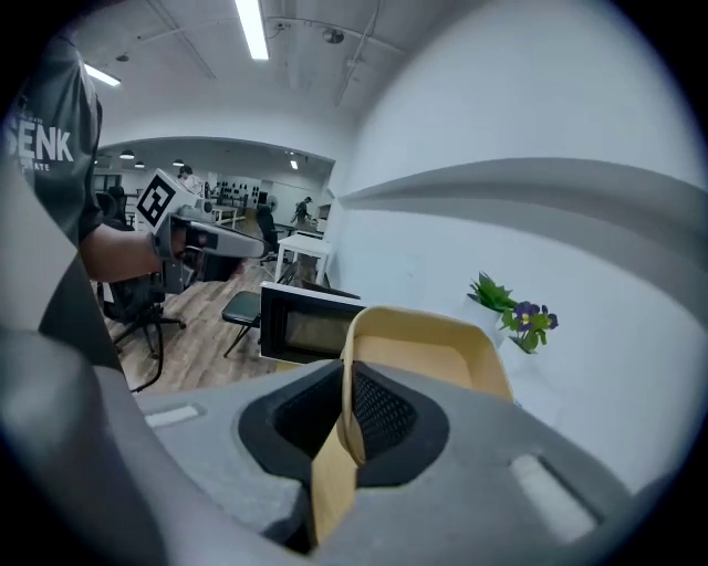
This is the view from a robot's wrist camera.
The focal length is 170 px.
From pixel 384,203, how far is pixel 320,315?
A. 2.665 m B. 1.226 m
B. 1.226 m
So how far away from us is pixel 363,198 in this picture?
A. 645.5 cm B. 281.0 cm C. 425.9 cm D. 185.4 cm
D. 185.4 cm
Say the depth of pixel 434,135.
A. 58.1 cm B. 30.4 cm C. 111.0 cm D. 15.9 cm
A. 58.1 cm
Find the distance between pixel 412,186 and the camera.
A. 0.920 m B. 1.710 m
A. 0.920 m
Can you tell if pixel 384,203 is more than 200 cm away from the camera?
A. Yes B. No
B. No
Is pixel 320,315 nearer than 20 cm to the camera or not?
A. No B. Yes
A. No
